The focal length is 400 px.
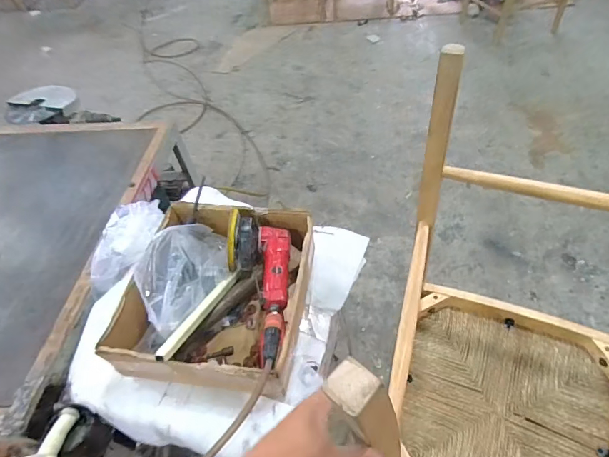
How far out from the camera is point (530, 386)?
75.9 cm

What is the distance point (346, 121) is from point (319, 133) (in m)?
0.182

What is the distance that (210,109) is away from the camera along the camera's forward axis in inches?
98.56

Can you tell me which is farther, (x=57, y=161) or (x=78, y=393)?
(x=57, y=161)

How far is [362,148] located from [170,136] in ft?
3.759

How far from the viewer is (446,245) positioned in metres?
1.695

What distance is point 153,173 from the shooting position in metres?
1.107

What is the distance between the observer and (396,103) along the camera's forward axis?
2262mm

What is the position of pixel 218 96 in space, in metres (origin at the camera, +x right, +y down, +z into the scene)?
(-0.554, -0.857, 2.598)

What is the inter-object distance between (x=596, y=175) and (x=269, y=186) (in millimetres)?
1604

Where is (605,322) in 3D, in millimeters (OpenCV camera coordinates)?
(1086, 338, 1372)

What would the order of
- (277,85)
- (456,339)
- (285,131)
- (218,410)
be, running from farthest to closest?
(277,85) → (285,131) → (456,339) → (218,410)

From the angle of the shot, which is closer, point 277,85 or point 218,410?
point 218,410

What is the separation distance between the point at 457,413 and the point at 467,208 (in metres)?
1.203

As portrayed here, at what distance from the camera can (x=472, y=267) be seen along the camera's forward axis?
159.9 centimetres

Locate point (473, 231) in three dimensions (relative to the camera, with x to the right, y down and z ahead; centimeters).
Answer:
(74.6, 1.4, 170.6)

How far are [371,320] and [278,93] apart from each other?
1658 mm

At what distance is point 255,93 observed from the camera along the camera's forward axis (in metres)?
2.568

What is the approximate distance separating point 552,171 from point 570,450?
5.334ft

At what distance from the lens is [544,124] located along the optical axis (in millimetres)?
2094

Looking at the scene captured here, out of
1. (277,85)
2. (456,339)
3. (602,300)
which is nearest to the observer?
(456,339)

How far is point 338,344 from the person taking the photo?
1.402m

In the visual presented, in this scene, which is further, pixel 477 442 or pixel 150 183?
pixel 150 183
